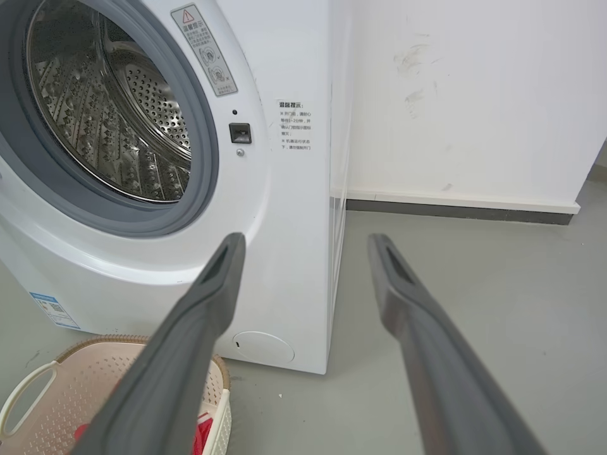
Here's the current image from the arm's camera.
Question: From the camera, how far is the point at (309, 205) in centimetres? Tell me briefly.
Answer: Looks like 35.5cm.

Question: i need the depth for the point at (79, 54)
[centimetres] Tell me briefly.
Answer: 60.2cm, roughly.

Question: Is the point at (448, 72) at a shallower depth than the point at (60, 420)?
Answer: no

Question: What distance is the point at (558, 246) from the camera at in centimetres? Answer in a sentence.
Answer: The depth is 86.3cm.

Question: Given 170cm, is the point at (379, 44) nearer the camera than that?
Answer: yes

Question: Determine whether the point at (305, 106) is positioned at a distance of less than 46cm from the camera.
Answer: yes

